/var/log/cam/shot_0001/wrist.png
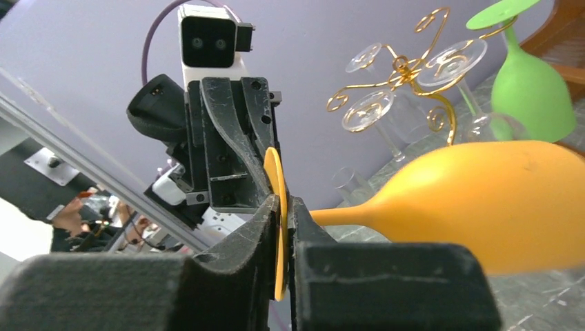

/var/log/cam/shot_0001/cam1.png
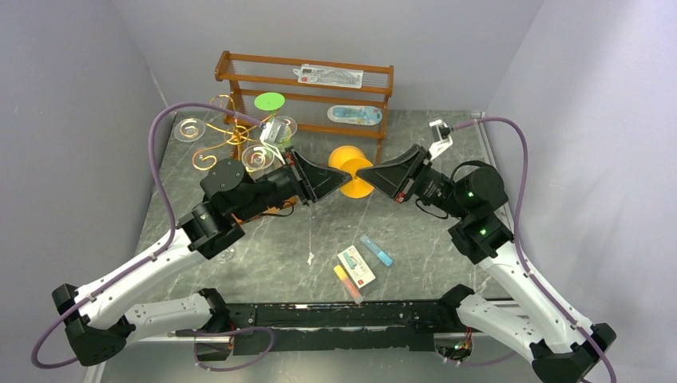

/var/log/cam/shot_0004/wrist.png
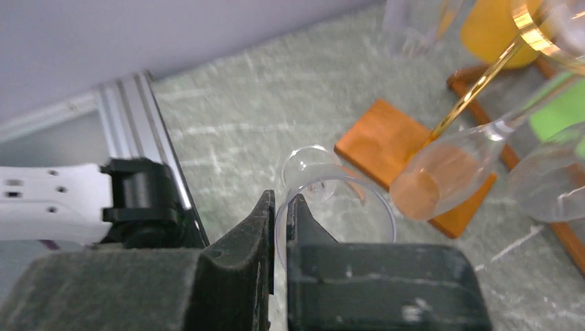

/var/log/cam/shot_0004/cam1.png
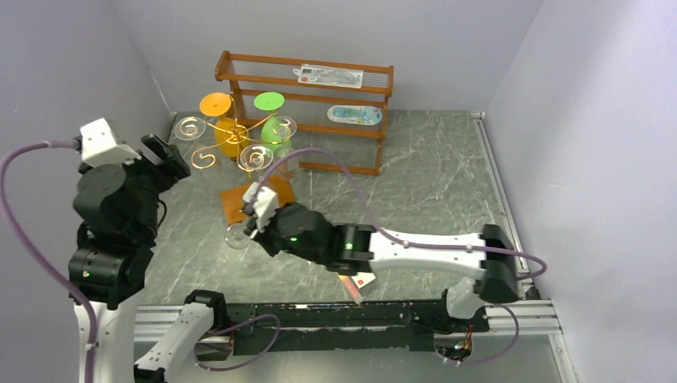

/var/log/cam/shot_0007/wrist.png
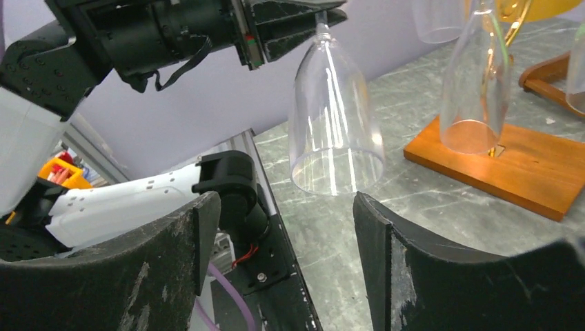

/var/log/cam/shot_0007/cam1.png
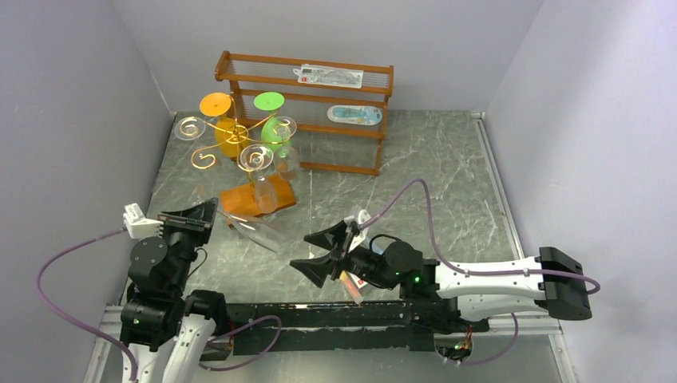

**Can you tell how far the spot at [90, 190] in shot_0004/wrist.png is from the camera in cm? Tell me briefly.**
Around 26.7 centimetres.

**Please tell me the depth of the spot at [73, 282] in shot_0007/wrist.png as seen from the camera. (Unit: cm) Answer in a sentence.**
I'd estimate 5.6 centimetres.

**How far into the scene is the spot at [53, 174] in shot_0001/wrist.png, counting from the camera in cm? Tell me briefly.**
Depth: 86.3 centimetres.

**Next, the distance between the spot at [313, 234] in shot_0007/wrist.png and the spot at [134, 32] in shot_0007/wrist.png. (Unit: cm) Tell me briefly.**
Approximately 32.9 centimetres.

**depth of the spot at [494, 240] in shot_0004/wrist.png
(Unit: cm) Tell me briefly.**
41.3 centimetres from the camera.

